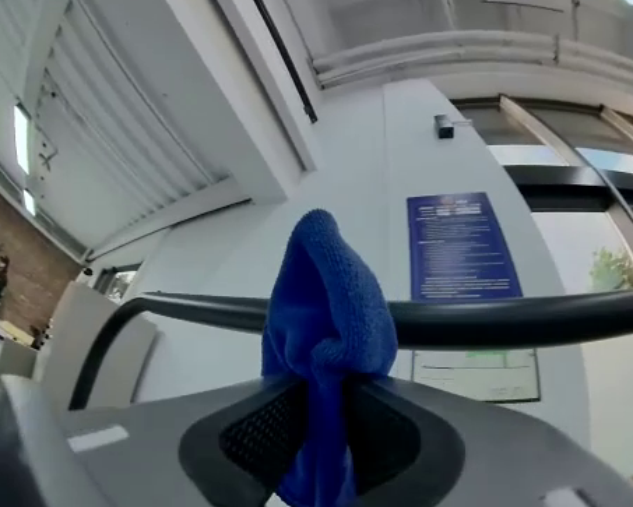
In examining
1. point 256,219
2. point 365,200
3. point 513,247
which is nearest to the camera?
point 513,247

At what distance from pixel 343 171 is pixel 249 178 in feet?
1.634

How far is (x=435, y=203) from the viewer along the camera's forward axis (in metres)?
0.686

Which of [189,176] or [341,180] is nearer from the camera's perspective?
[341,180]

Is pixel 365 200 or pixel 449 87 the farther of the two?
pixel 449 87

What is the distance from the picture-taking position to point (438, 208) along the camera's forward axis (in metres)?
0.667

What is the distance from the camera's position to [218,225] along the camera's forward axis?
1315 millimetres

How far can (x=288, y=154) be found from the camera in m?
1.163

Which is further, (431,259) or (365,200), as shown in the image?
(365,200)

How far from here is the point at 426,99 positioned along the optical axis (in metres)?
1.401

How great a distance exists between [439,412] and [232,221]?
135.1cm

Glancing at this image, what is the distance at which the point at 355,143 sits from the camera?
1.276 meters

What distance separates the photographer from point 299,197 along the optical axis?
1103 millimetres

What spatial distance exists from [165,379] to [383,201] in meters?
1.174

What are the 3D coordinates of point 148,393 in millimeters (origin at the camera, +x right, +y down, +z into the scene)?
(-760, 603, 689)

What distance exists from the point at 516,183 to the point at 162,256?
95.17 inches

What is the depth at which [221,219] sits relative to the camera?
4.423ft

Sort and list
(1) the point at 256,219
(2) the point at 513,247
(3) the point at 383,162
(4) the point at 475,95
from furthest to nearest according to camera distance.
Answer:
(4) the point at 475,95, (1) the point at 256,219, (3) the point at 383,162, (2) the point at 513,247

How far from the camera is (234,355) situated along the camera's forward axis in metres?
0.650

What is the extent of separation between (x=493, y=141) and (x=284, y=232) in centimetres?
214.3

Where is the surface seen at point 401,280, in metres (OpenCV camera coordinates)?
(0.241, 0.074, 0.565)

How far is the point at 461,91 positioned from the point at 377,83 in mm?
1073

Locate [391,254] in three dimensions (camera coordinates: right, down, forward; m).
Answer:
(0.236, 0.003, 0.635)
